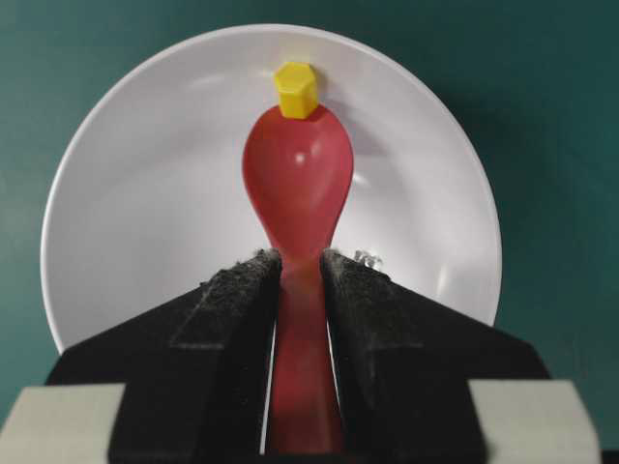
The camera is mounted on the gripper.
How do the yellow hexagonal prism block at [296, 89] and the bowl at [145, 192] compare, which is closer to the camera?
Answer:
That would be the yellow hexagonal prism block.
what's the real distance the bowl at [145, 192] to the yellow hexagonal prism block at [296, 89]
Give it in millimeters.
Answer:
I get 78 mm.
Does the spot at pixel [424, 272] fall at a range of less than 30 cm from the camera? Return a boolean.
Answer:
true
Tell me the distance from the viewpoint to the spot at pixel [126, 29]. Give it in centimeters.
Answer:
The spot at pixel [126, 29] sits about 28.2 cm away.
